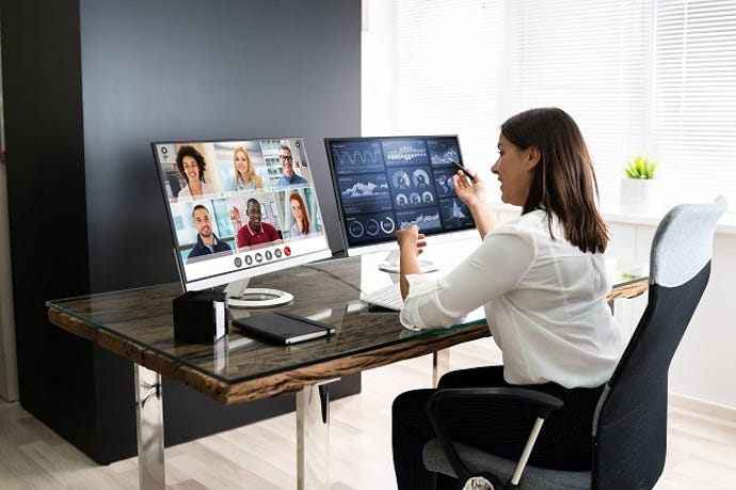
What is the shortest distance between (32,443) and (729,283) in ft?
9.55

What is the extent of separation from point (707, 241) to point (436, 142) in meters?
1.20

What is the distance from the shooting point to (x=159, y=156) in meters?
2.21

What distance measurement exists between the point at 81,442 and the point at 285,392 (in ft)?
5.75

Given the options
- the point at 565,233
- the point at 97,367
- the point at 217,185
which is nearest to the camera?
the point at 565,233

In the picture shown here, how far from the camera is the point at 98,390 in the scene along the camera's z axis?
299 cm

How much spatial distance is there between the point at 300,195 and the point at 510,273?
943 mm

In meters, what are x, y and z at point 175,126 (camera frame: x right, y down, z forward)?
(-0.71, -0.44, 3.04)

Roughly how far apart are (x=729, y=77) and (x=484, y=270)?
2339 mm

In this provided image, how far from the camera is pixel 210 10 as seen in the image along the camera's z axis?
10.1ft

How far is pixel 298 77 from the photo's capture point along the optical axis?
3406 mm

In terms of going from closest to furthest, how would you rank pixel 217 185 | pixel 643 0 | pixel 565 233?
1. pixel 565 233
2. pixel 217 185
3. pixel 643 0

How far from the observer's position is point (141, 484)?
2146 mm

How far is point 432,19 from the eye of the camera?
4.86 metres

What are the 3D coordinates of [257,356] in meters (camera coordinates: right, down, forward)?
(-0.24, 0.24, 1.76)

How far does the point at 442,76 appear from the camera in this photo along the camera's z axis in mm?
4836

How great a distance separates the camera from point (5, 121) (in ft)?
11.2

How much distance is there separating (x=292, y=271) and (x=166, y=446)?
96 cm

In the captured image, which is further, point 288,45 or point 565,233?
point 288,45

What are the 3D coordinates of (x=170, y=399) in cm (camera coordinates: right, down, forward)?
(-76, 59, 315)

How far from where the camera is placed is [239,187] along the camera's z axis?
93.0 inches

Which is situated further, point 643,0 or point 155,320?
point 643,0

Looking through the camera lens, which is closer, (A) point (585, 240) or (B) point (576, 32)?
(A) point (585, 240)
